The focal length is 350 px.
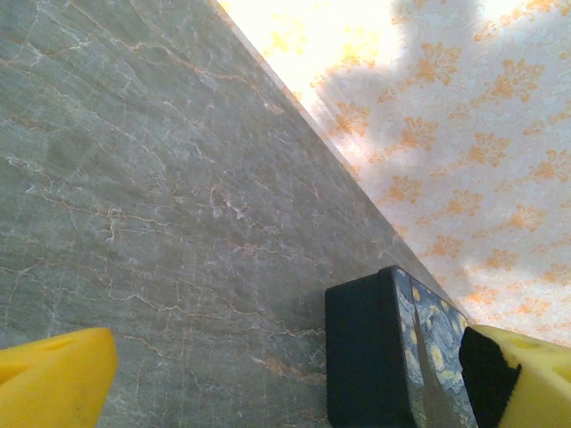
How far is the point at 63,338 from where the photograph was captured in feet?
0.28

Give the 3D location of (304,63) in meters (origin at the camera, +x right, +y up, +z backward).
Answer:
(0.031, 0.198, -0.458)

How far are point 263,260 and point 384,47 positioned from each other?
1.008 feet

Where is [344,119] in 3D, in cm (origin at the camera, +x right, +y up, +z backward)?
(9.0, 13.4, -49.5)

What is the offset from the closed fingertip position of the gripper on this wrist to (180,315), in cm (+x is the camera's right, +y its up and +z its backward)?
(-6.5, -2.9, -12.9)

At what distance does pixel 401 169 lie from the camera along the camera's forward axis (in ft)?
1.72

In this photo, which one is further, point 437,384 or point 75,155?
point 437,384

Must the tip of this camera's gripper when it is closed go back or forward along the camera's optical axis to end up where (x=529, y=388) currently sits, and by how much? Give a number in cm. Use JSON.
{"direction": "back", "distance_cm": 2.6}

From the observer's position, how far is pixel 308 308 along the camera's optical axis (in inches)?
12.51

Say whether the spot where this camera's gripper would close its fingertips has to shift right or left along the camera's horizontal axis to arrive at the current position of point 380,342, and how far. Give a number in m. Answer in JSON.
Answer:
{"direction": "right", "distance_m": 0.078}

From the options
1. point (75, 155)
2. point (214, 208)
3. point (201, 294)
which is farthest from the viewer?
point (214, 208)

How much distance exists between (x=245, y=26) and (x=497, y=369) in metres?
0.47

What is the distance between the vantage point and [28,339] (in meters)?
0.16

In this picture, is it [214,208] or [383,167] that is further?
[383,167]

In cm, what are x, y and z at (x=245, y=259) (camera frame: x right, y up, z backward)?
(-2.9, -3.6, -28.5)

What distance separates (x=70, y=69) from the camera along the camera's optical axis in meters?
0.23

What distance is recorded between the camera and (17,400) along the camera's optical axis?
64mm

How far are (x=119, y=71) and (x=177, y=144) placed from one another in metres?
0.07

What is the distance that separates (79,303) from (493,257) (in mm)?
620

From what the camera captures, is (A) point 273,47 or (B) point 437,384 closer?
(B) point 437,384

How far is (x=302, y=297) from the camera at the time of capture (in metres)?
0.32

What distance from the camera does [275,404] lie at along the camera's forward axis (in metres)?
0.25

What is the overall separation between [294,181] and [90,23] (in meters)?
0.23

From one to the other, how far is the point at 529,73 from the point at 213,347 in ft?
1.49

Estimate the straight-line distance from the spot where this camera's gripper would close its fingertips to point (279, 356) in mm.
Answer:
193

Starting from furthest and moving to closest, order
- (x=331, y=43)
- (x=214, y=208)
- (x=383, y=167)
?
(x=383, y=167) → (x=331, y=43) → (x=214, y=208)

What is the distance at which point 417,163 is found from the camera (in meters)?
0.51
